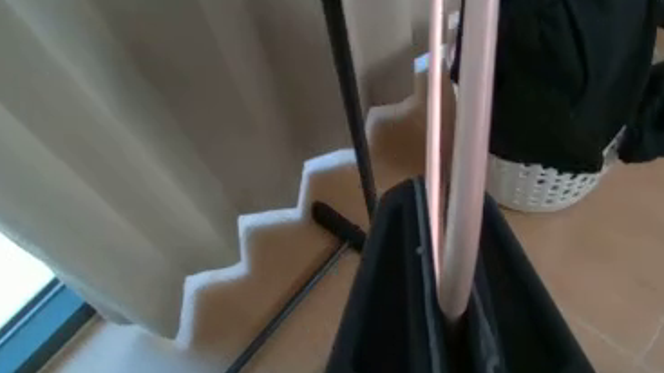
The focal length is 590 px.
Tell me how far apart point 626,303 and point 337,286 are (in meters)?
0.61

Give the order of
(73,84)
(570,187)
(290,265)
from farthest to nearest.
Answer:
(290,265) → (570,187) → (73,84)

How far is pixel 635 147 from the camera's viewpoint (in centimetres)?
103.2

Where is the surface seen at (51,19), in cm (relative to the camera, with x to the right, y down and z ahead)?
(-31.5, -18.9, 72.0)

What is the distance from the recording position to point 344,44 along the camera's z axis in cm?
71.8

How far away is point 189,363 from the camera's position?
1.25 metres

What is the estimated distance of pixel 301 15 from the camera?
1067mm

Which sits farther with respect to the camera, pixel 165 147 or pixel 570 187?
pixel 570 187

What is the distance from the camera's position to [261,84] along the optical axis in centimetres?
111.4

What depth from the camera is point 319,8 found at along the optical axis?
106.5 cm

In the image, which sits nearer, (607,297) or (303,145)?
(607,297)

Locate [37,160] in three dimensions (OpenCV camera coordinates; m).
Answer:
(-0.388, -0.033, 0.833)

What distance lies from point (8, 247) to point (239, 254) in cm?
42.8

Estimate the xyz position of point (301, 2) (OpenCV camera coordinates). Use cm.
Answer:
(-4.8, -31.3, 104.5)

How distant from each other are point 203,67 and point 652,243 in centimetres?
98.2

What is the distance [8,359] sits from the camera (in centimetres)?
124.1

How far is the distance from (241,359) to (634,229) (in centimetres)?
89.4

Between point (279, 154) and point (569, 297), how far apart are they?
0.67 m

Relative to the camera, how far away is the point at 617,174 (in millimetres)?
1320

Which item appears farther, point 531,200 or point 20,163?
point 531,200

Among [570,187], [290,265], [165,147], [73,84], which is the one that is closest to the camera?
[73,84]

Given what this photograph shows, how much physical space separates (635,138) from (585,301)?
367mm

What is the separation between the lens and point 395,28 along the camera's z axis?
1.28 meters
